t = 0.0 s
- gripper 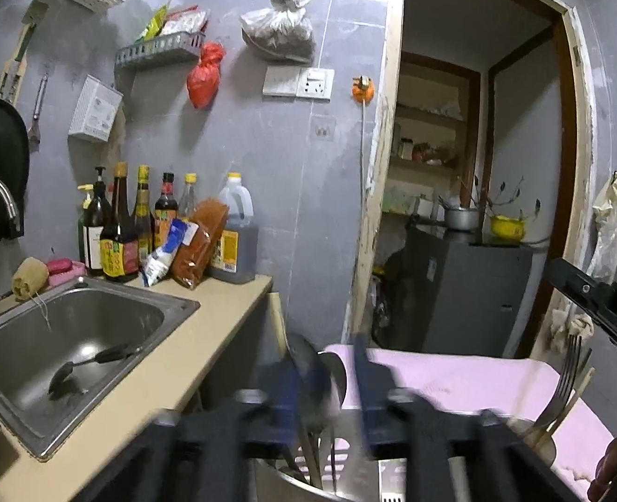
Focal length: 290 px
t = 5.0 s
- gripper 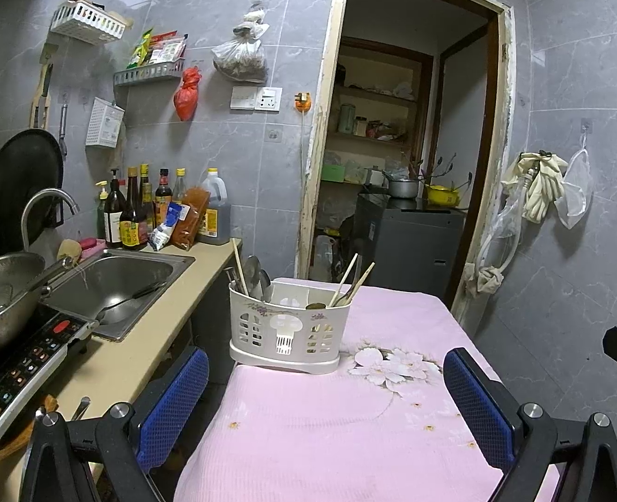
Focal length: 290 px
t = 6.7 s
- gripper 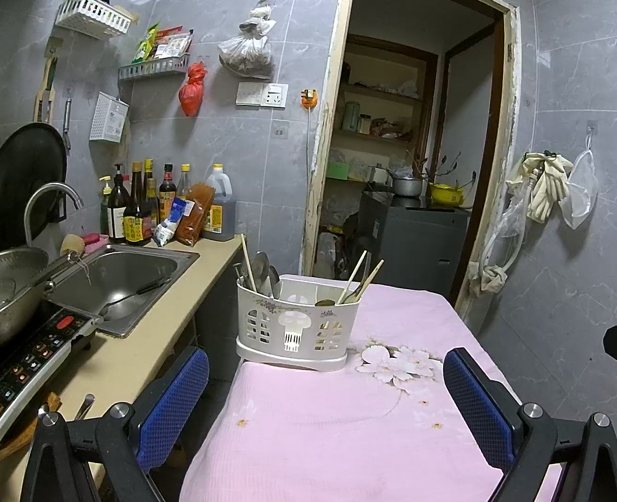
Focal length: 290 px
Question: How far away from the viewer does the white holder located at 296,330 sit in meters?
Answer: 0.411

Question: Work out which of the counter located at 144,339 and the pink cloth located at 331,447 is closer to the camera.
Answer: pink cloth

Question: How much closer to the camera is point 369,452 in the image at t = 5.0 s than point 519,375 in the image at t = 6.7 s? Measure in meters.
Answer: 0.495

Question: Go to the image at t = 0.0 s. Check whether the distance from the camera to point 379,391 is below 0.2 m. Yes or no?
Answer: Yes

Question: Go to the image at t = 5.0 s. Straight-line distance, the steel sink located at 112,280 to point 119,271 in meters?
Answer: 0.040

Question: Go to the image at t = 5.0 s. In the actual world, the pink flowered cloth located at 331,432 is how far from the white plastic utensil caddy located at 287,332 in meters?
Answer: 0.158

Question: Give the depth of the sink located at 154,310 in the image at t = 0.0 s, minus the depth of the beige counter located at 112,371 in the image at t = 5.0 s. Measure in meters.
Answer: 0.137

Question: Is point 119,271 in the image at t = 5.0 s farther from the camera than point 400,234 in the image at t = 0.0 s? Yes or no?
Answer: No

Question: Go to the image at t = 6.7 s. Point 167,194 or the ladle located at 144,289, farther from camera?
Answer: point 167,194

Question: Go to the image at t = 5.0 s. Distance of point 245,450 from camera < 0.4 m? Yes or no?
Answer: Yes

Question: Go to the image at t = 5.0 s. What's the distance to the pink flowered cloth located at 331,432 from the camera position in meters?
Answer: 0.323

